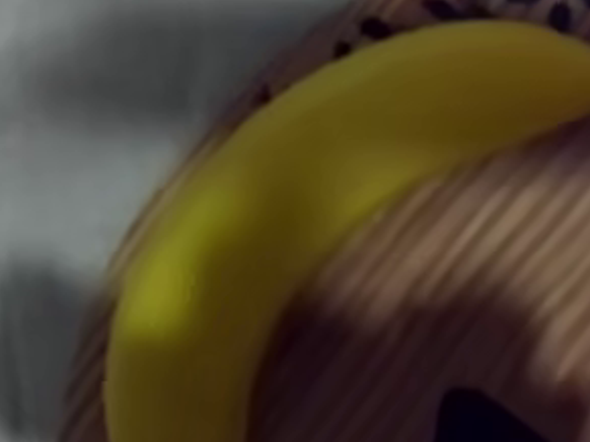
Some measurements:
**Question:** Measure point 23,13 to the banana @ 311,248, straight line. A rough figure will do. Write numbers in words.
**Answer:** Eleven centimetres

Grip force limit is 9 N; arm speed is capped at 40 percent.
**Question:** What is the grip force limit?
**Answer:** 9 N

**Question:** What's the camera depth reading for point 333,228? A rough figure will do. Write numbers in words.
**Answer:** Fifteen centimetres

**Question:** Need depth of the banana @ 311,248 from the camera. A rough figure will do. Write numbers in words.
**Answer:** Sixteen centimetres

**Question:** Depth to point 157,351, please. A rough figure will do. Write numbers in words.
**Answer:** Sixteen centimetres

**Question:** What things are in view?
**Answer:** A curved yellow object, a round wood-look surface, dark shapes

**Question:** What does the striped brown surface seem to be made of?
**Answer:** Wood

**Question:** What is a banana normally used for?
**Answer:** Eating

